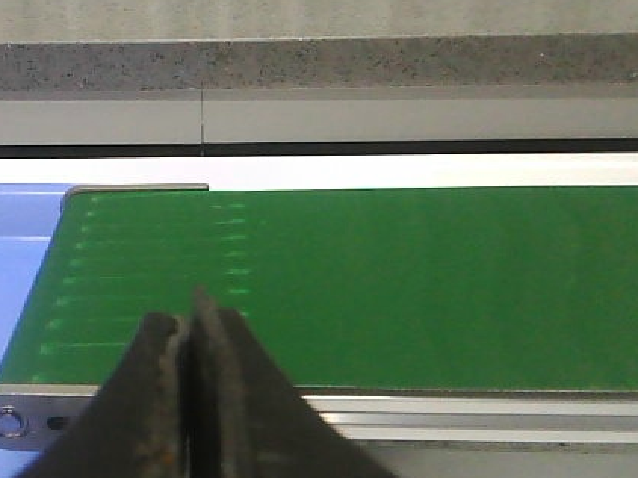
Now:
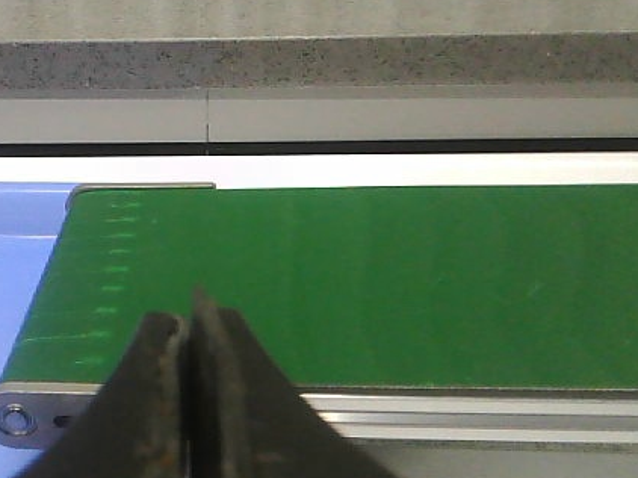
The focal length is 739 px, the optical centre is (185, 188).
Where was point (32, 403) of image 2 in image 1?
[25, 404]
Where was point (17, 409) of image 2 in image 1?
[10, 411]
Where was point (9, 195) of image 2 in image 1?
[4, 197]
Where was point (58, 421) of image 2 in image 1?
[52, 423]
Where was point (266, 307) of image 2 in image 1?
[260, 308]
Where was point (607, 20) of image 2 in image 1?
[600, 21]
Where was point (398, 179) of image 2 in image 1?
[393, 180]
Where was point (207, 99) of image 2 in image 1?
[202, 100]
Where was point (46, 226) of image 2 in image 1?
[39, 227]
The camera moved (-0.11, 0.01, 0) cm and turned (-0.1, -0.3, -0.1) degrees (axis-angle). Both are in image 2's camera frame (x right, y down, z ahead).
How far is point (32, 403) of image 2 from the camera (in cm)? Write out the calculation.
In image 1: (25, 404)
Lens distortion: small
Without the rotation = (25, 404) rotated by (0.1, 0.3, 0.1) degrees = (29, 402)
Shift in x = 29 − 32 = -3 px, too small to triangulate
Depth ≈ 26.7 cm
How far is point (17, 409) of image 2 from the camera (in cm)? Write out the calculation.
In image 1: (10, 411)
Lens distortion: small
Without the rotation = (10, 411) rotated by (0.1, 0.3, 0.1) degrees = (14, 409)
Shift in x = 14 − 17 = -3 px, too small to triangulate
Depth ≈ 26.8 cm
